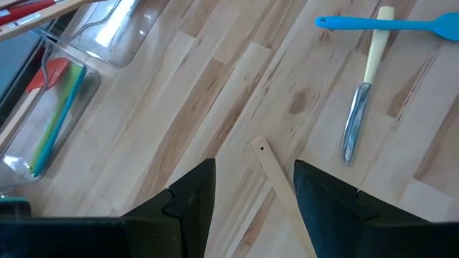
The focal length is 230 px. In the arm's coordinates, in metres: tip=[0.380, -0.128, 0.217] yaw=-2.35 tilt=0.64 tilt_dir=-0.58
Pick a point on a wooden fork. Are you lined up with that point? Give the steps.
Wooden fork: pixel (282, 184)
Spot straight below the gripper: (263, 188)
Offset right in the picture ≈ 0.025 m
Offset up in the picture ≈ 0.005 m
Picture right, in the arm's axes = (cos(yaw), sin(yaw)) = (cos(-2.35), sin(-2.35)) = (-0.703, -0.711)
Picture up, in the arm's axes = (-sin(yaw), cos(yaw)) = (0.711, -0.703)
Move = offset right × picture right + offset up × picture up = 0.025 × (-0.703, -0.711) + 0.005 × (0.711, -0.703) = (-0.014, -0.021) m
Target = tip + move = (0.380, -0.128) + (-0.014, -0.021) = (0.366, -0.149) m
Length of the move = √((-0.014)² + (-0.021)²) = 0.025 m
Lined up (within 0.02 m)? 0.025 ≥ 0.02, so no
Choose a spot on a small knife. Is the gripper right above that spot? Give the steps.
Small knife: pixel (356, 117)
Spot straight below the gripper: (263, 188)
Offset right in the picture ≈ 0.122 m
Offset up in the picture ≈ 0.086 m
Picture right, in the arm's axes = (cos(yaw), sin(yaw)) = (cos(-2.35), sin(-2.35)) = (-0.703, -0.711)
Picture up, in the arm's axes = (-sin(yaw), cos(yaw)) = (0.711, -0.703)
Move = offset right × picture right + offset up × picture up = 0.122 × (-0.703, -0.711) + 0.086 × (0.711, -0.703) = (-0.025, -0.147) m
Target = tip + move = (0.380, -0.128) + (-0.025, -0.147) = (0.355, -0.275) m
Length of the move = √((-0.025)² + (-0.147)²) = 0.149 m
Lined up (within 0.02 m)? 0.149 ≥ 0.02, so no
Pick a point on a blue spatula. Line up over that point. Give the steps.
Blue spatula: pixel (391, 24)
Spot straight below the gripper: (263, 188)
Offset right in the picture ≈ 0.171 m
Offset up in the picture ≈ 0.197 m
Picture right, in the arm's axes = (cos(yaw), sin(yaw)) = (cos(-2.35), sin(-2.35)) = (-0.703, -0.711)
Picture up, in the arm's axes = (-sin(yaw), cos(yaw)) = (0.711, -0.703)
Move = offset right × picture right + offset up × picture up = 0.171 × (-0.703, -0.711) + 0.197 × (0.711, -0.703) = (0.020, -0.260) m
Target = tip + move = (0.380, -0.128) + (0.020, -0.260) = (0.400, -0.388) m
Length of the move = √(0.020² + (-0.260)²) = 0.261 m
Lined up already (within 0.02 m)? 0.261 ≥ 0.02, so no
